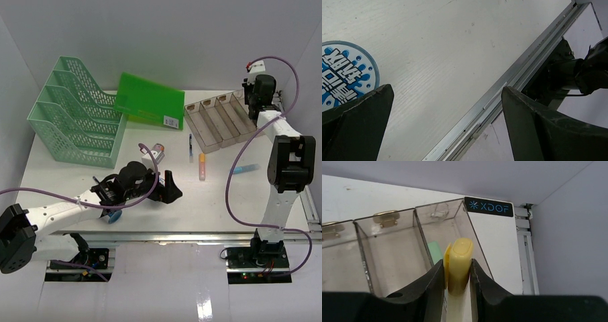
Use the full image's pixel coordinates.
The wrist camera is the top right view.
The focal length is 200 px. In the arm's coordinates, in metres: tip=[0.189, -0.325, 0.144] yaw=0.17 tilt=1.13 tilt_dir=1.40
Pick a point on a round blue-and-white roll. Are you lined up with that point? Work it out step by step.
Round blue-and-white roll: pixel (335, 77)
Spot straight below the gripper: (392, 92)
Error right in the picture ≈ -0.069 m
Error up in the picture ≈ 0.011 m
Picture right, in the arm's axes = (cos(yaw), sin(yaw)) = (cos(0.17), sin(0.17)) = (0.986, 0.169)
Picture up, in the arm's axes = (-sin(yaw), cos(yaw)) = (-0.169, 0.986)
Move = error right · picture right + error up · picture up = -0.069 · (0.986, 0.169) + 0.011 · (-0.169, 0.986) = (-0.070, -0.001) m
Target = tip + move = (0.189, -0.325) + (-0.070, -0.001) = (0.119, -0.326) m
Length of the move = √((-0.070)² + (-0.001)²) = 0.070 m
Lined up (within 0.02 m)? 0.070 ≥ 0.02, so no
